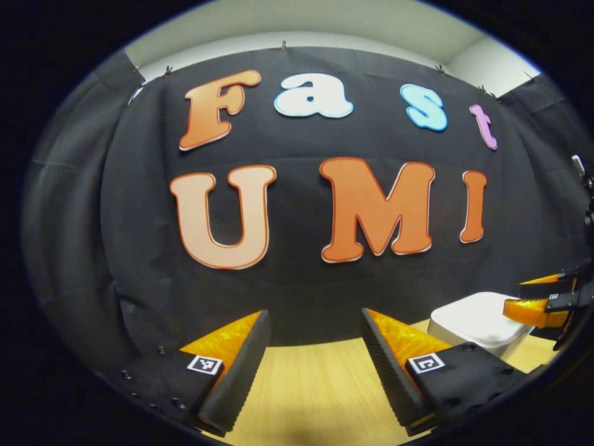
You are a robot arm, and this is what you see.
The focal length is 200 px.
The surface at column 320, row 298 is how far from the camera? Roughly 570 mm from the viewpoint.
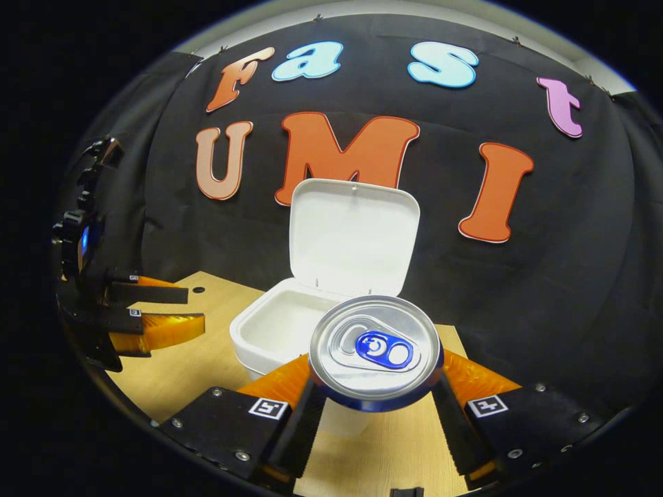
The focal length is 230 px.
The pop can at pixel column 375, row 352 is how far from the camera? Roughly 87 mm from the viewpoint.
